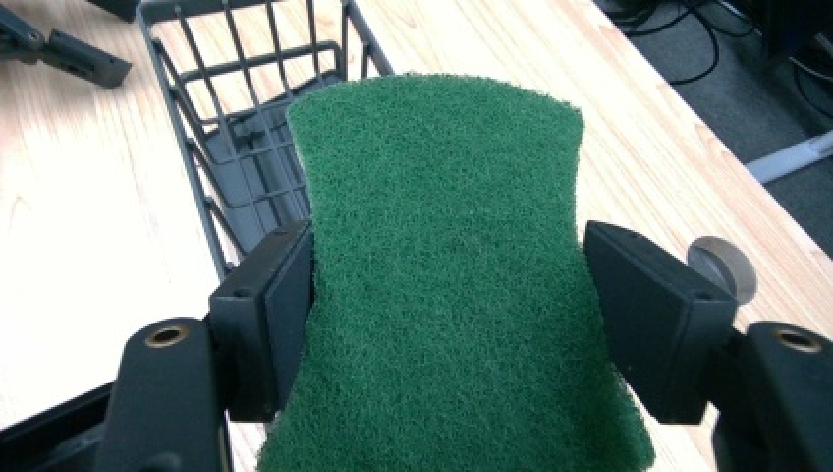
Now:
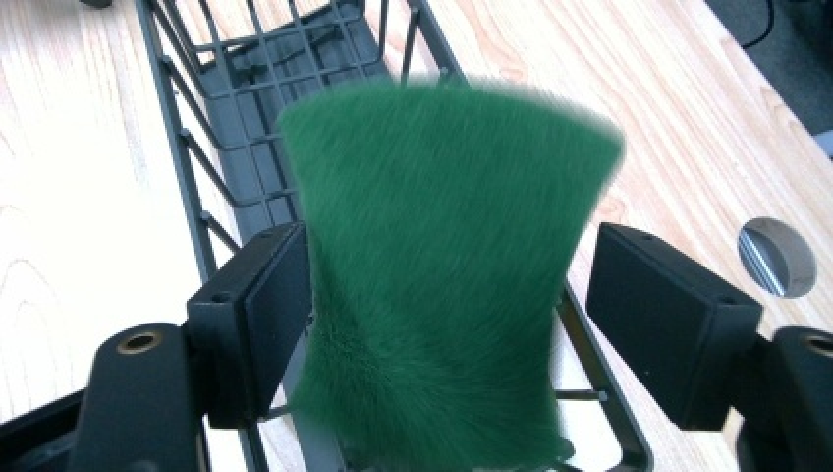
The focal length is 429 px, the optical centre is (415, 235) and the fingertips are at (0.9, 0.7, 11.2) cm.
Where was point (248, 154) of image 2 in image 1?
[253, 209]
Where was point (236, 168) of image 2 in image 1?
[242, 223]
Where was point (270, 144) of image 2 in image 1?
[270, 201]
